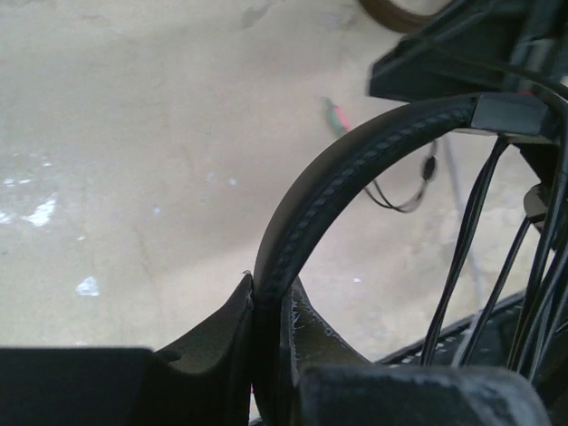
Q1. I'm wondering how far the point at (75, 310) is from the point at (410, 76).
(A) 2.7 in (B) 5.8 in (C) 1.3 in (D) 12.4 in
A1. (D) 12.4 in

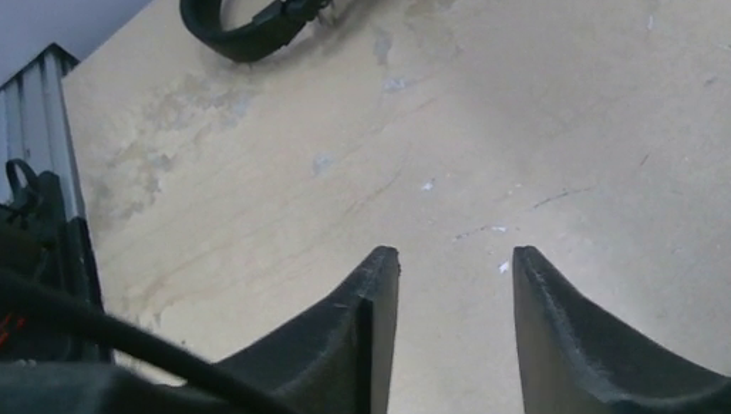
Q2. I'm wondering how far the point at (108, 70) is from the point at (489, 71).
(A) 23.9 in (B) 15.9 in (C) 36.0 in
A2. (B) 15.9 in

